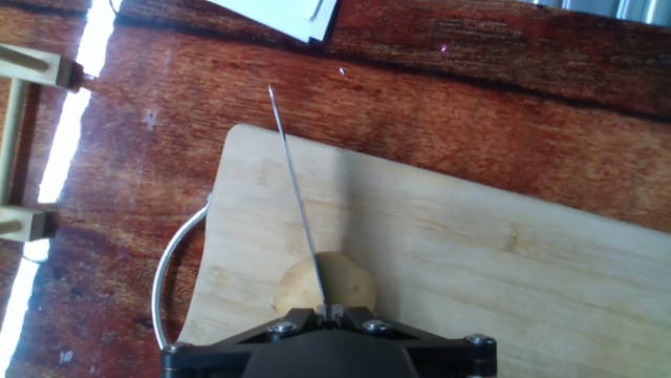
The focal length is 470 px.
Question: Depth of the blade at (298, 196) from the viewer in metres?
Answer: 0.315 meters

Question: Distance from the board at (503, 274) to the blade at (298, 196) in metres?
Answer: 0.147 meters

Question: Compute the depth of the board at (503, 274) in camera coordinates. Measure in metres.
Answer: 0.317 meters

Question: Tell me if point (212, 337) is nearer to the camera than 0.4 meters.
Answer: yes

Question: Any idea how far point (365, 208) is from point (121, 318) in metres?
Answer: 0.193 meters

